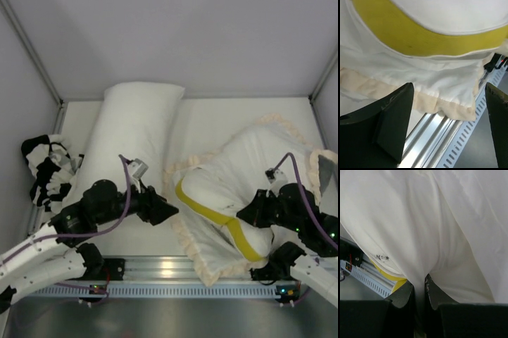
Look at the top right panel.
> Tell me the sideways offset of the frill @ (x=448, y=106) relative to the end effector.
I'd say 0.003 m right.
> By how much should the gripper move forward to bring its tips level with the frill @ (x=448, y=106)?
That'd be 0.091 m.
